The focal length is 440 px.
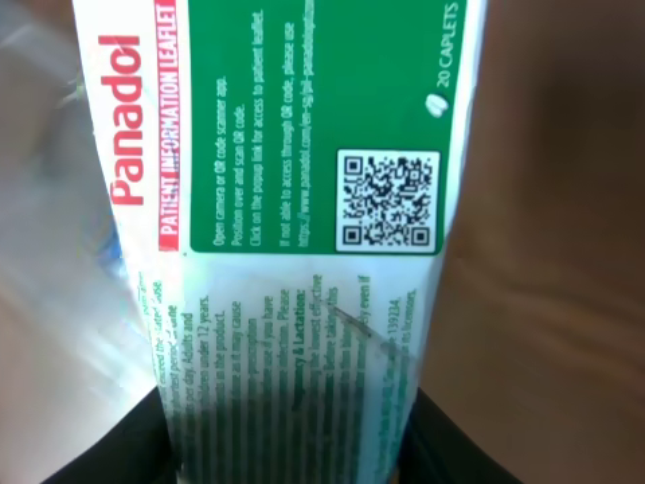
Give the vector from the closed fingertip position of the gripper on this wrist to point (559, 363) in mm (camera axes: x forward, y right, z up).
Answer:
(217, 170, -49)

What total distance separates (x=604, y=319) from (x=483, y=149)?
0.460 feet

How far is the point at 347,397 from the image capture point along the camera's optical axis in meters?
0.061

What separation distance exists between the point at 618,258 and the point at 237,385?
32.3cm

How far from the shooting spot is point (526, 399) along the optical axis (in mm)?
315

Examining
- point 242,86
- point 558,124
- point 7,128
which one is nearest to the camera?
point 242,86

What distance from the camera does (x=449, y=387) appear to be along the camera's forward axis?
1.047ft

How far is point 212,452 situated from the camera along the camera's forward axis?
0.204 ft

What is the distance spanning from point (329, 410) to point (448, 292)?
10.61 inches

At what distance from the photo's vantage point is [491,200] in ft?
1.023

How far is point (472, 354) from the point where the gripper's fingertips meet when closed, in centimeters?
25.3

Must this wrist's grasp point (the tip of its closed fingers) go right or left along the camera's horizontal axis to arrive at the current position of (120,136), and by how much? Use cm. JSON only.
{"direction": "left", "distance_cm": 1.9}

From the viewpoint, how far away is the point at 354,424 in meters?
0.062

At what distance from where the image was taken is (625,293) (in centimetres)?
30.7

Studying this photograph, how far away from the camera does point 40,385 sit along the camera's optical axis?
0.348 meters

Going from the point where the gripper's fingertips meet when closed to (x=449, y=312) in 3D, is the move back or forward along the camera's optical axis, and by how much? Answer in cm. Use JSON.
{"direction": "forward", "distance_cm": 22.2}

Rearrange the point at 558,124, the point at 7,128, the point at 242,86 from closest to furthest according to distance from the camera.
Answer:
1. the point at 242,86
2. the point at 558,124
3. the point at 7,128

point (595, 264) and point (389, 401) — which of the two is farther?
point (595, 264)

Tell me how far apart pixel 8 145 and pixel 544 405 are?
45.9cm

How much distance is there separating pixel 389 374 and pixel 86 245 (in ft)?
1.125

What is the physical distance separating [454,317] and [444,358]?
0.099 feet

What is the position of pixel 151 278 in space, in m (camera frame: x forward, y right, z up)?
(0.059, -0.024, -0.005)

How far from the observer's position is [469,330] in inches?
12.45

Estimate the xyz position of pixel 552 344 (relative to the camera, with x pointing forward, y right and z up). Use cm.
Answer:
(31.2, 15.8, -7.1)

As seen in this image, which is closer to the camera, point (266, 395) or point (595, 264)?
point (266, 395)

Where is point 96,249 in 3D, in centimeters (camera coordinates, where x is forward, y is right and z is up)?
(33.8, -18.3, -0.6)
